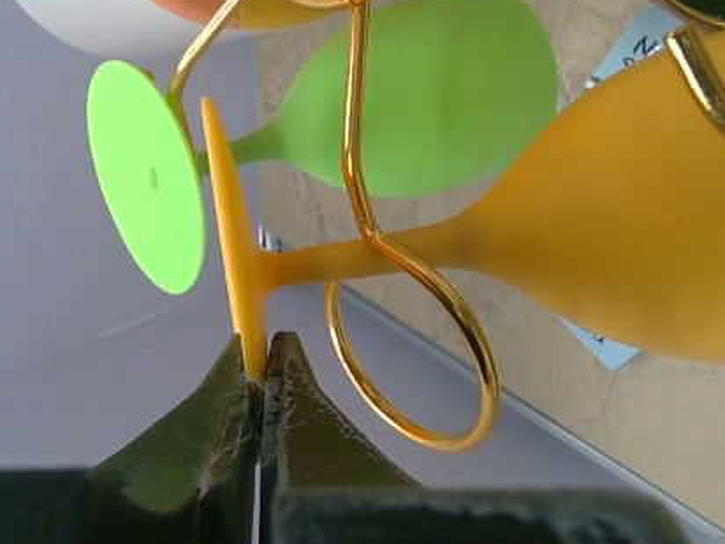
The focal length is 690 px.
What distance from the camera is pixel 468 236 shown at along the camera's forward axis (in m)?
0.143

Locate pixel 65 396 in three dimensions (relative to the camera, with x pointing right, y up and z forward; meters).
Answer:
(-0.276, -0.116, 0.622)

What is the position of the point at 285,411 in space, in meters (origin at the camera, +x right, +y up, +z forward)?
(-0.011, -0.020, 0.099)

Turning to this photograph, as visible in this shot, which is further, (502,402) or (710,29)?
(502,402)

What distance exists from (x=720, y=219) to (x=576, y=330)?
36.0 cm

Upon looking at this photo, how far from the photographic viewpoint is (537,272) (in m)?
0.142

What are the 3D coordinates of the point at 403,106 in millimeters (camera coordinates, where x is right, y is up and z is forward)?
(14, 59, 243)

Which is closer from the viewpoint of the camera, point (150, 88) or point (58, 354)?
point (150, 88)

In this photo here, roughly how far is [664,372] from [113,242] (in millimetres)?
496

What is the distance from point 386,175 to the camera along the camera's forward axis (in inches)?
10.08

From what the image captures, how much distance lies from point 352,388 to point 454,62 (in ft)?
1.434

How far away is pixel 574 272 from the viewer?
0.139 metres

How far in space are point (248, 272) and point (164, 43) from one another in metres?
0.332

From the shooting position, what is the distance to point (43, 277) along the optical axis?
627 mm

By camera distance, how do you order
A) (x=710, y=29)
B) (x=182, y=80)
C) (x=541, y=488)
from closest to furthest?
(x=541, y=488) < (x=182, y=80) < (x=710, y=29)

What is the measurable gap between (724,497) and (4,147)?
599mm

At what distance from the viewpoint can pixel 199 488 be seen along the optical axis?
0.067 meters

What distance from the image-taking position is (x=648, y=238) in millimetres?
132

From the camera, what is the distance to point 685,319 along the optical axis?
0.140 meters

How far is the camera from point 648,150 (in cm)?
13.2

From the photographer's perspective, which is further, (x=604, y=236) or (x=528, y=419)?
(x=528, y=419)

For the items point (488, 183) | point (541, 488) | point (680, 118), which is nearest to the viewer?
point (541, 488)

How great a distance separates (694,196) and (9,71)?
21.85 inches
